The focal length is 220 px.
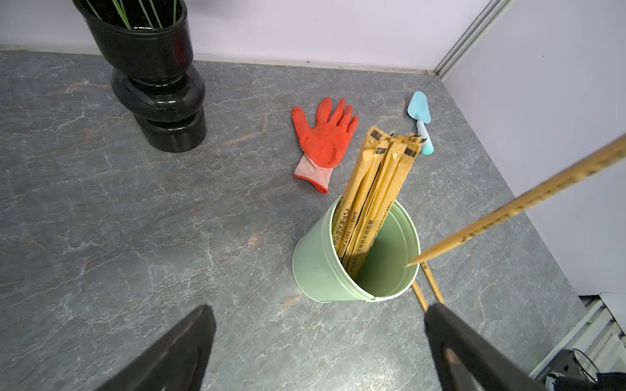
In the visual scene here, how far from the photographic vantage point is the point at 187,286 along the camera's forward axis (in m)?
0.284

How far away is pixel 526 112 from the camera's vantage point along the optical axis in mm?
565

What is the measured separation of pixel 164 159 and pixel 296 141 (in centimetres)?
22.3

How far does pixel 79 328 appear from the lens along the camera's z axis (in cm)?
23.8

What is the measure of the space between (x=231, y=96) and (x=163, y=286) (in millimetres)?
326

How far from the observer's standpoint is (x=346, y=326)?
0.324m

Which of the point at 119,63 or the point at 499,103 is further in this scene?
the point at 499,103

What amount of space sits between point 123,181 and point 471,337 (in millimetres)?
405

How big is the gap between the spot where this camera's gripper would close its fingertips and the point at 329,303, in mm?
257

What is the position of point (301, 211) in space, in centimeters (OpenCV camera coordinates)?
(-2.5, 3.0, 37.6)

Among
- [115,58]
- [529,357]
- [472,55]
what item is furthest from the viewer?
[472,55]

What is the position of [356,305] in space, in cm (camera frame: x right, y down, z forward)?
(6.3, 16.4, 34.1)

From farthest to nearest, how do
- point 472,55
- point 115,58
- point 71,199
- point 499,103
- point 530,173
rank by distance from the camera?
1. point 472,55
2. point 499,103
3. point 530,173
4. point 71,199
5. point 115,58

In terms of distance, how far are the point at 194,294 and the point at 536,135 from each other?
801 millimetres

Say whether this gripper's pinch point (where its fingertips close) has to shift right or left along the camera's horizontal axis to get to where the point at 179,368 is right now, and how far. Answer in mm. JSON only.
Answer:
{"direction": "left", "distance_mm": 47}

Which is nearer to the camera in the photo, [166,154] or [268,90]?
[166,154]

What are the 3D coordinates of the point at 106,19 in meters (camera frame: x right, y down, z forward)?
(-0.211, -0.164, 0.222)

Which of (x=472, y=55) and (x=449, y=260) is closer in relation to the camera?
(x=449, y=260)

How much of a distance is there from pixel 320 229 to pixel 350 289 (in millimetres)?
63

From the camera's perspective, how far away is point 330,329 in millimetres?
316

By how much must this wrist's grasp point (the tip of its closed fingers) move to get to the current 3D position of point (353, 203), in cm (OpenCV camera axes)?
(3.8, -4.0, 12.2)

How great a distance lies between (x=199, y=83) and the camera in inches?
11.69

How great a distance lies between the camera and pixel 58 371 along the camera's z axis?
222 millimetres

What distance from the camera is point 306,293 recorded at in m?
0.320

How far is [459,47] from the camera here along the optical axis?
689mm

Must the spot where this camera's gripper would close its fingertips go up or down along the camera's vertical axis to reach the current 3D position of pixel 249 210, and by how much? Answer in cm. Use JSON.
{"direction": "up", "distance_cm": 2.4}

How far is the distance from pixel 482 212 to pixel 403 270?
16.98 inches
